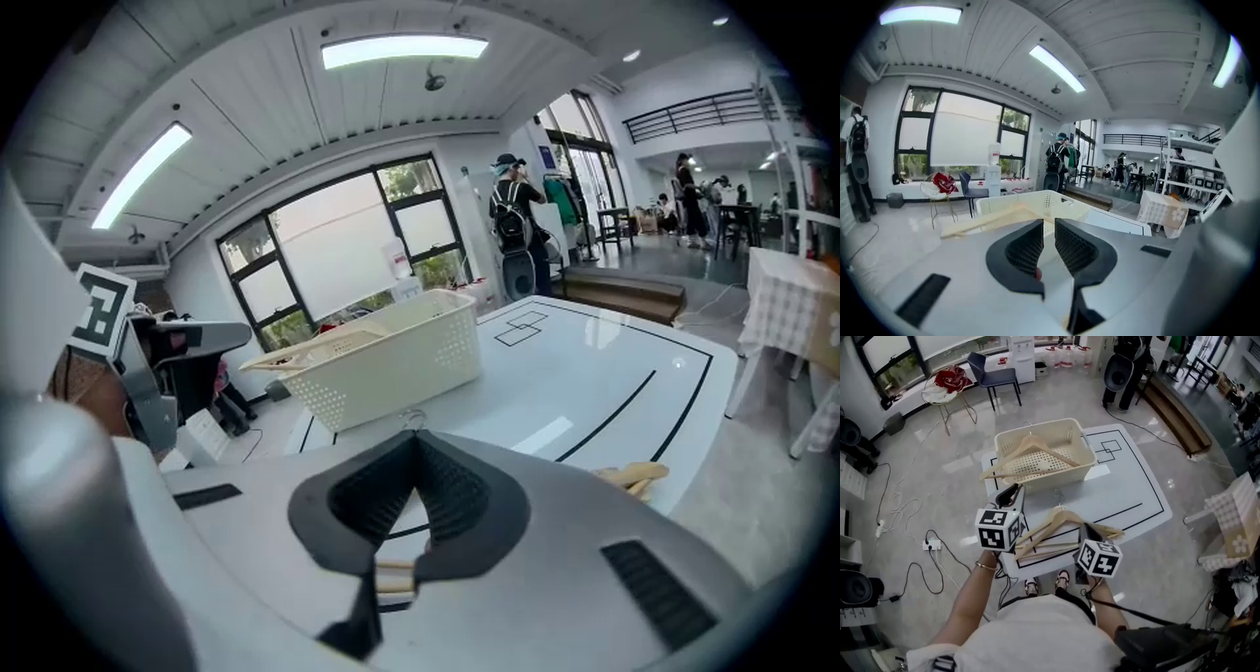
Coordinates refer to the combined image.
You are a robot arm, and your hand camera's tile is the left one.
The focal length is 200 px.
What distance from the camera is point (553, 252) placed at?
6.255 ft

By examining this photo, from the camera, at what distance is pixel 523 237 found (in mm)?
1404

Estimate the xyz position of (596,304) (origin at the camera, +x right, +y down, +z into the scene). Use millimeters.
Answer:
(1980, -327, 1749)

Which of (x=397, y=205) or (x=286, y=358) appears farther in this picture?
(x=397, y=205)

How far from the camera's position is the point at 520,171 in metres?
1.33

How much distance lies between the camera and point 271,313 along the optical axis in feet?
8.79

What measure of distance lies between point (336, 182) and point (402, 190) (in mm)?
978

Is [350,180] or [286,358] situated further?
[350,180]

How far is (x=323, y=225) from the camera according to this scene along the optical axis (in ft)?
8.30

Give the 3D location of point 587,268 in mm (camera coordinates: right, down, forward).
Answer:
(2496, -956, 2320)

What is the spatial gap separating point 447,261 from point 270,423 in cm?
338.9

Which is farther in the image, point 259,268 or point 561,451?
point 259,268

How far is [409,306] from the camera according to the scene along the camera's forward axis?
1.722ft

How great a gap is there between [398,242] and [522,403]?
91.04 inches

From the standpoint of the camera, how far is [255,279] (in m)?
2.48

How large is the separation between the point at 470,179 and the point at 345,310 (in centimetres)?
249.9

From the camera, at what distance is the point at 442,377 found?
0.33 meters
